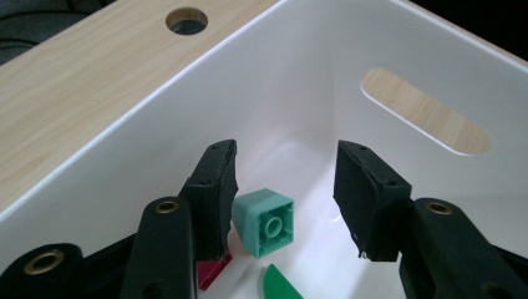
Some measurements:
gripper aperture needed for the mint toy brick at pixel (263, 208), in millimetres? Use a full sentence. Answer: The span of the mint toy brick at pixel (263, 208) from edge to edge is 38 mm.
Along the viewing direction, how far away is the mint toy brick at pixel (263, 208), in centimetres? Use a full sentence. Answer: Looking through the camera, the mint toy brick at pixel (263, 208) is about 16.8 cm away.
